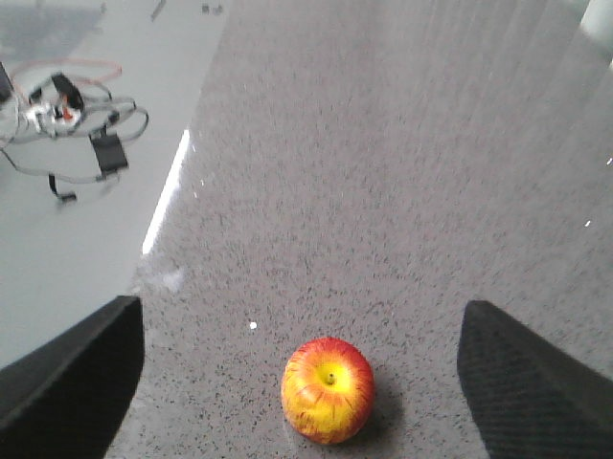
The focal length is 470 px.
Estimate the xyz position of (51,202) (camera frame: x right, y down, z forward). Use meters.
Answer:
(-0.911, -0.043, 1.724)

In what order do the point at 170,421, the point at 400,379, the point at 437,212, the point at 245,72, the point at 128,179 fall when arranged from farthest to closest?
the point at 128,179 → the point at 245,72 → the point at 437,212 → the point at 400,379 → the point at 170,421

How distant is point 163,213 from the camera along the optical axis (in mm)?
540

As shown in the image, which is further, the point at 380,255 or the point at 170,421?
the point at 380,255

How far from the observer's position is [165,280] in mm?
479

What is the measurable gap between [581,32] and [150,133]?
1616 millimetres

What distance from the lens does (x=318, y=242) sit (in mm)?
515

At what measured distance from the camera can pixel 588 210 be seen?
55.6 centimetres

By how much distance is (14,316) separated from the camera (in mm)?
1416

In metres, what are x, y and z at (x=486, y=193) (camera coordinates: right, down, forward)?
(0.218, -0.025, 0.571)

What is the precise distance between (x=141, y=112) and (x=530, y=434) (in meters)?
2.20

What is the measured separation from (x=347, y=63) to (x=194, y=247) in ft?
1.40

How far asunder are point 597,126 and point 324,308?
1.615 feet

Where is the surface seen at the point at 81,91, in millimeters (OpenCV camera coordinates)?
(-1021, -566, 2197)

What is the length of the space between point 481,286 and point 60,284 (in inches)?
54.66

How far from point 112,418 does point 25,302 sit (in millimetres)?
1584

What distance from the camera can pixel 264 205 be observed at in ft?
1.81

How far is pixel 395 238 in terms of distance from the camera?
521 millimetres

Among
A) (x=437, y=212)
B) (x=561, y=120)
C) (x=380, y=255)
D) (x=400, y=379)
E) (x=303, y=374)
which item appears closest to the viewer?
(x=303, y=374)

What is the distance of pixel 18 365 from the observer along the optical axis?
0.09 metres

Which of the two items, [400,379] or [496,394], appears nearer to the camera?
[496,394]

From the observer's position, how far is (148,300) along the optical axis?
0.46 metres

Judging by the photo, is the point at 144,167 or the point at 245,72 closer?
the point at 245,72
